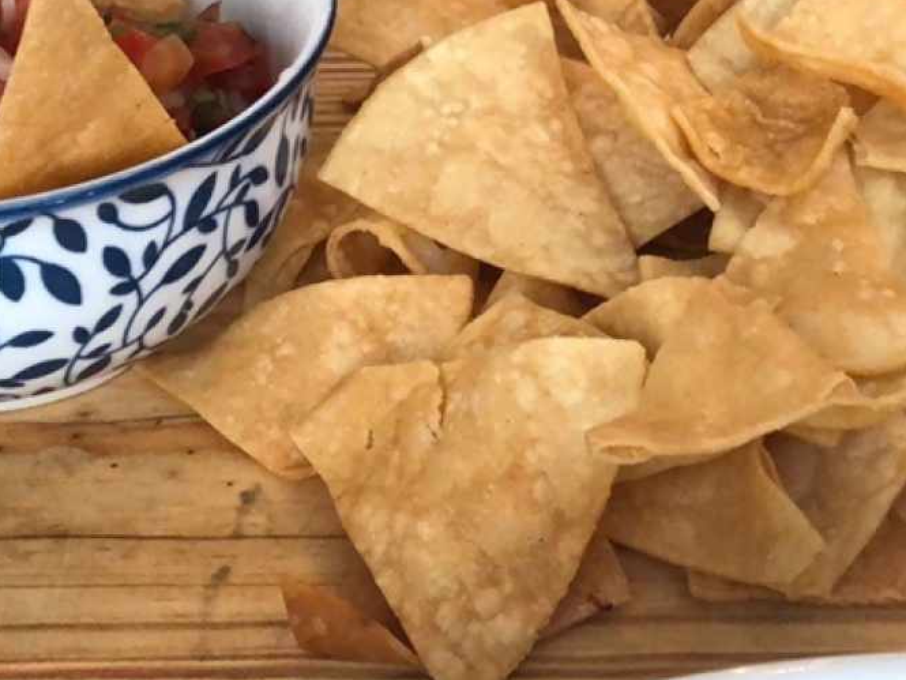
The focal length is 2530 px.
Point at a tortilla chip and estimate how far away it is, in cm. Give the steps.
Pixel: (484, 500)
Endpoints: (421, 661), (555, 340)
Apparent span = √((555 - 421)² + (661 - 340)²) = 348 px
True span ≈ 6.9 cm
Depth = focal length · true span / apparent span = 2530 · 6.9 / 348 = 50.2 cm
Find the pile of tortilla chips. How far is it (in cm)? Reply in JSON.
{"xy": [745, 299], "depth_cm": 51.7}
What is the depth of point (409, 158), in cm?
54.7
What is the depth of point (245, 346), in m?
0.534
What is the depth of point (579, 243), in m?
0.540
